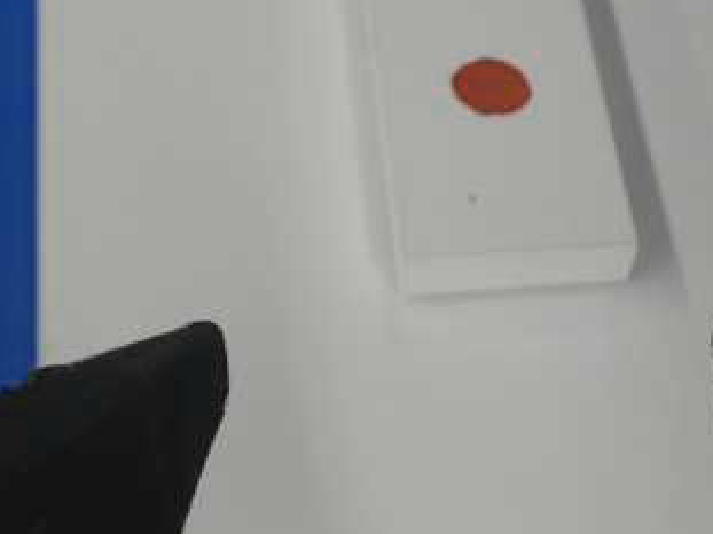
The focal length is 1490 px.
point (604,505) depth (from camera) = 12.7 inches
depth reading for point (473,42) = 14.8 inches
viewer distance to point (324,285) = 14.0 inches
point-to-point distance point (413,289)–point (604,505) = 2.7 inches
